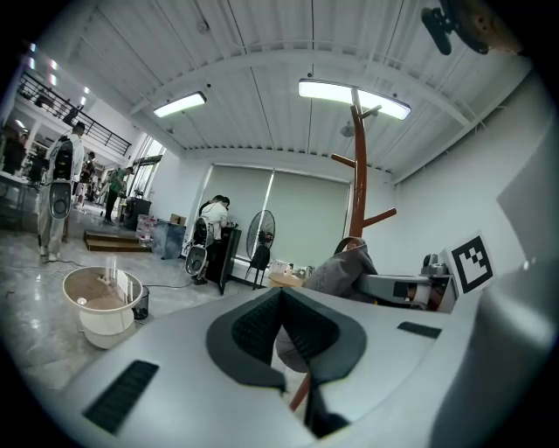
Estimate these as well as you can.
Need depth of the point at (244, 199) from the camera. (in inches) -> 114.7 inches
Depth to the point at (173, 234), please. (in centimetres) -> 240.5 centimetres
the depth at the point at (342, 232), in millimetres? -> 2570 millimetres
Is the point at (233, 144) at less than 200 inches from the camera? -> yes
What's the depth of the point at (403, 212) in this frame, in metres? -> 2.114 metres
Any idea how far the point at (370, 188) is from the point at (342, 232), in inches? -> 44.0 inches
